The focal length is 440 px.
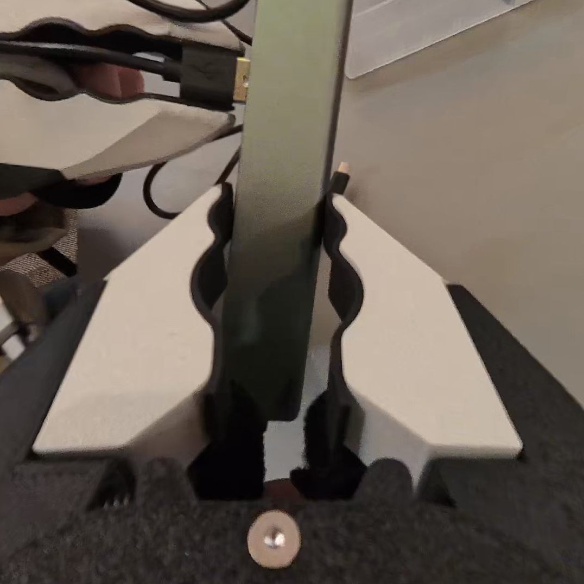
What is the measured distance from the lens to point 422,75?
0.298 meters

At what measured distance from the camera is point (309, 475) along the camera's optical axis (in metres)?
0.204

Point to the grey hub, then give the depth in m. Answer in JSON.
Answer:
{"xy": [292, 156], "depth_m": 0.127}

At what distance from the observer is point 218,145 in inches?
12.37

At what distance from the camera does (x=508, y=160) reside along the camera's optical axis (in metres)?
0.251

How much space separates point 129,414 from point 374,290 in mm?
51

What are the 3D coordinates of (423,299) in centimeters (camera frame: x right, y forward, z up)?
(2.7, 9.0, -0.1)

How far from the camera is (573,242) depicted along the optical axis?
0.727 feet

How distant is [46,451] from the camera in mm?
65

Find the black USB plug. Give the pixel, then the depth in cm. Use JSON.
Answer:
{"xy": [207, 75], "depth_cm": 11.7}

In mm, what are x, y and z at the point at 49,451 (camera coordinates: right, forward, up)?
(-35, 65, -22)

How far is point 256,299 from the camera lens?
137mm

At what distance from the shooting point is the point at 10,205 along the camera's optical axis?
0.212m
